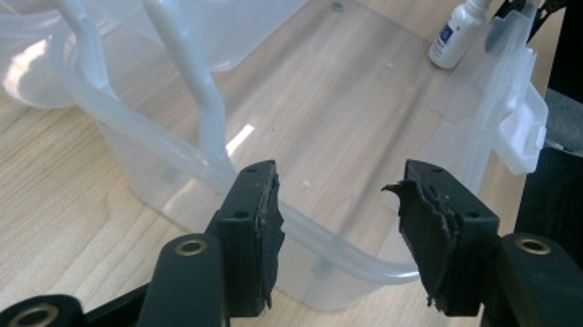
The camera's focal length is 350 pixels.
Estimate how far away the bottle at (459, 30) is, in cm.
31.6
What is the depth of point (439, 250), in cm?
8.5
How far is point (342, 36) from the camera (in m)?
0.345
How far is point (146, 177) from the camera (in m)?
0.187
